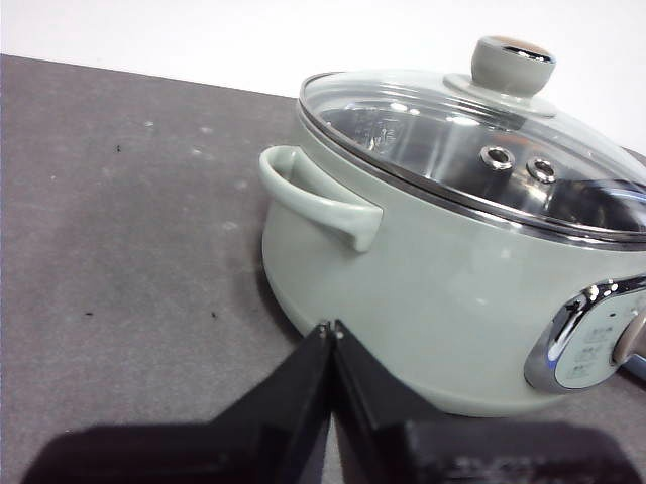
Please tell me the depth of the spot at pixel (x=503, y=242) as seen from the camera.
I'd say 20.1 cm.

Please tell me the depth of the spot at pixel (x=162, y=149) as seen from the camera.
I'd say 49.1 cm.

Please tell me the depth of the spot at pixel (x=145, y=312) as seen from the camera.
I'd say 29.3 cm.

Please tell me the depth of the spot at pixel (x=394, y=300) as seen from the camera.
I'd say 23.2 cm.

